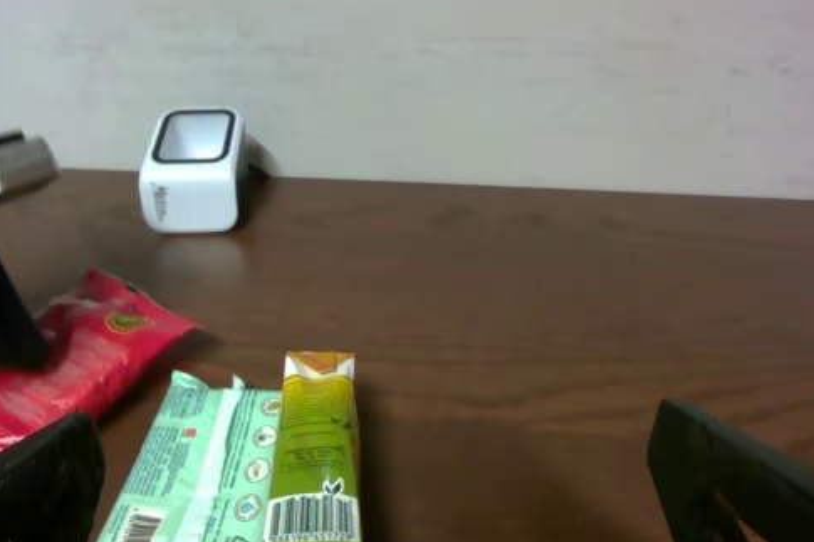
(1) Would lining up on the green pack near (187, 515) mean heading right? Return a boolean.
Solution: false
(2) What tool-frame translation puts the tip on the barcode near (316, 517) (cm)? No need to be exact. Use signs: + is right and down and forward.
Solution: -2, 10, 7
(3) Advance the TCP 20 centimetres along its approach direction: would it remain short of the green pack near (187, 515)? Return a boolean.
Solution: false
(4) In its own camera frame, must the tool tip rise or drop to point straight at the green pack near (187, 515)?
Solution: down
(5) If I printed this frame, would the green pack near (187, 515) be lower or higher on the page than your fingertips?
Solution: lower
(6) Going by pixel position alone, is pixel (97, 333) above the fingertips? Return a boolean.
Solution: true
